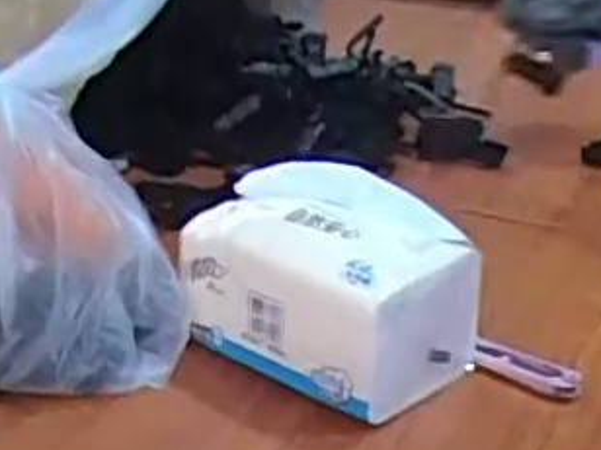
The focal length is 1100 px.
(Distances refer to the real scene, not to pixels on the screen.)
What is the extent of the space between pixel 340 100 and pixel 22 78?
35.2cm

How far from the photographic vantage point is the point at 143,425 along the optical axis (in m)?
0.53

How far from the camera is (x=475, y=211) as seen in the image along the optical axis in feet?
2.49

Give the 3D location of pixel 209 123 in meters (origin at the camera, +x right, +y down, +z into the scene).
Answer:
(-0.071, -0.079, 0.867)

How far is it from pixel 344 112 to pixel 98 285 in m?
0.35

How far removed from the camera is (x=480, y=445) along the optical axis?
0.52 metres

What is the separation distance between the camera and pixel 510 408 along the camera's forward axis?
551mm

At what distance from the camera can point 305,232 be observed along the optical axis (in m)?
0.54

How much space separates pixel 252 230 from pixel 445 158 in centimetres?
32.6

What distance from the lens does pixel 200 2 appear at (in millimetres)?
927

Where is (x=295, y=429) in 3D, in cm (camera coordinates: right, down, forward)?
(-0.2, 9.8, 52.4)

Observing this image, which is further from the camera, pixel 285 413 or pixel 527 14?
pixel 527 14

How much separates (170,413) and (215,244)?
8.9 cm

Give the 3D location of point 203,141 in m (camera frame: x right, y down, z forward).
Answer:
(-0.076, -0.065, 0.864)

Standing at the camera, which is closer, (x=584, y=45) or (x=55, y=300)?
(x=55, y=300)

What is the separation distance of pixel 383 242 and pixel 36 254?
0.17 metres

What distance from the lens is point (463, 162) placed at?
834 mm

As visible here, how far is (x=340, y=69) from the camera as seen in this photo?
0.86 metres

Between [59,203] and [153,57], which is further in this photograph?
[153,57]

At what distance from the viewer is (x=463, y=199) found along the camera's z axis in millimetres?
769

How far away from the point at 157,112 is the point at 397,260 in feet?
1.22
